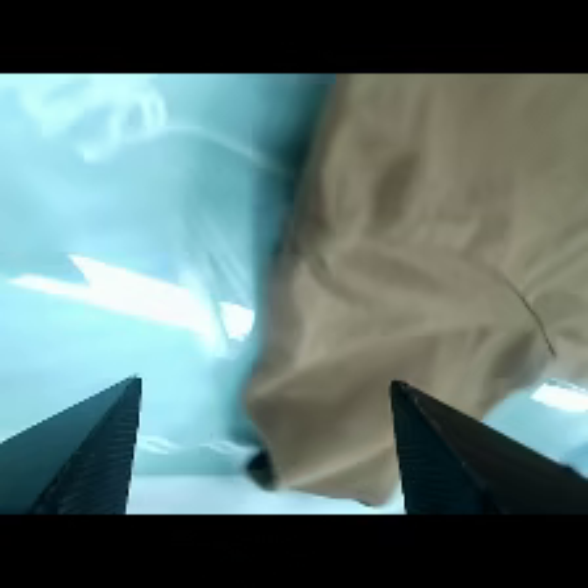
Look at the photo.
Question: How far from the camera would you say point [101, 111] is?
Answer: 16.6 centimeters

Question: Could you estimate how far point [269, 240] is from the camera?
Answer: 22.5 centimeters

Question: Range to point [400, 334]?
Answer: 28.0 centimeters

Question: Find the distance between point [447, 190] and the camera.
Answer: 22.8 centimeters

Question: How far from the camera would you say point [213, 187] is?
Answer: 19.8 centimeters

